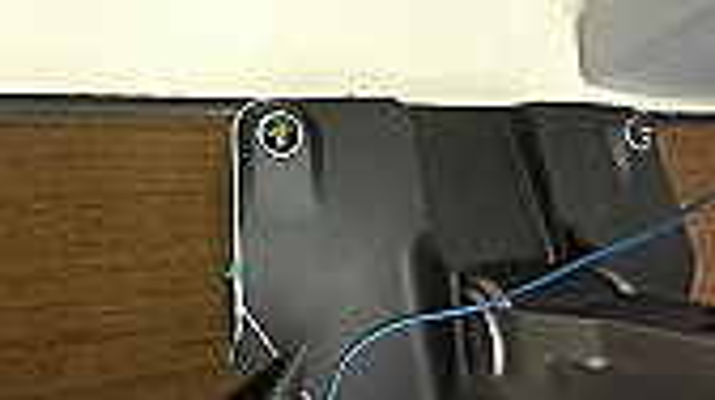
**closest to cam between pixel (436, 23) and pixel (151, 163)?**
pixel (151, 163)

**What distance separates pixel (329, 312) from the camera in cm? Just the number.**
42.7

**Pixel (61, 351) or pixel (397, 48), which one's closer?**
pixel (61, 351)

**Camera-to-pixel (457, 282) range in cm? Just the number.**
40.9

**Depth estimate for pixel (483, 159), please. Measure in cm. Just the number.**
56.2

